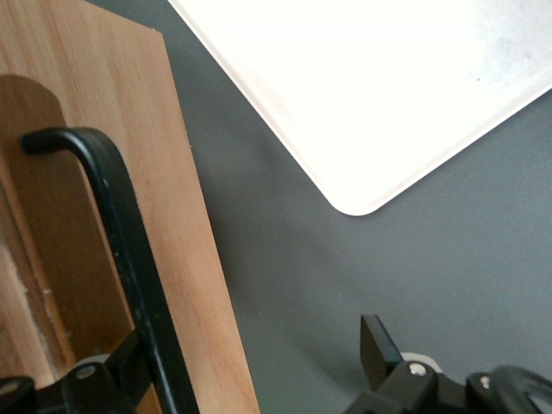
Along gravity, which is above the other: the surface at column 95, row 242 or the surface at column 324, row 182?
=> The surface at column 95, row 242
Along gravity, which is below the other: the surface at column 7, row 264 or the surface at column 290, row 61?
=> The surface at column 290, row 61
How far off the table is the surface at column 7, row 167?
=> Approximately 282 mm
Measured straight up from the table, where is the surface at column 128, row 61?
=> Approximately 192 mm
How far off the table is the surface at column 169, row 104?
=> Approximately 162 mm
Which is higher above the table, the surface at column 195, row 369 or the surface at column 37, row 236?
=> The surface at column 37, row 236
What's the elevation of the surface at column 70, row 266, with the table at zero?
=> Approximately 274 mm
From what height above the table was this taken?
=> Approximately 360 mm
